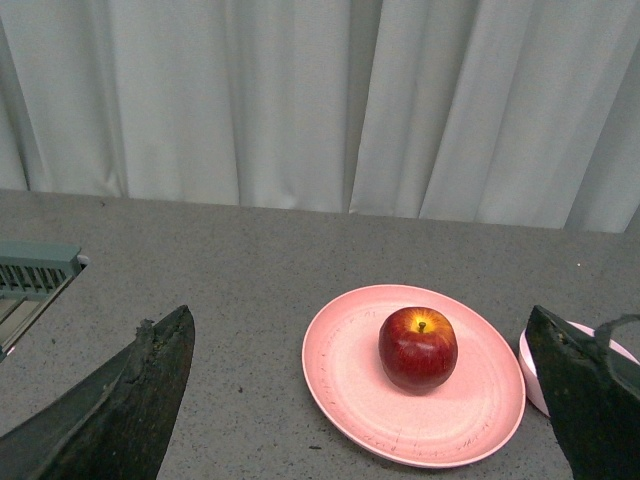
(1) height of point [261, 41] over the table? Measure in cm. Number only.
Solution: 27.6
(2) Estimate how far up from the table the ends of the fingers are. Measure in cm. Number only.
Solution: 27.7
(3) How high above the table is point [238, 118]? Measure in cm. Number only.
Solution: 15.8
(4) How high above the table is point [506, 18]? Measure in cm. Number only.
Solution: 32.6
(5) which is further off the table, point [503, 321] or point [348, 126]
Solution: point [348, 126]
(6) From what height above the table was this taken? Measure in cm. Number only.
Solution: 34.7
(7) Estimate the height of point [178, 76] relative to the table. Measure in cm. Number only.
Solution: 22.1
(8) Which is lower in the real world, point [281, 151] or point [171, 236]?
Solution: point [171, 236]
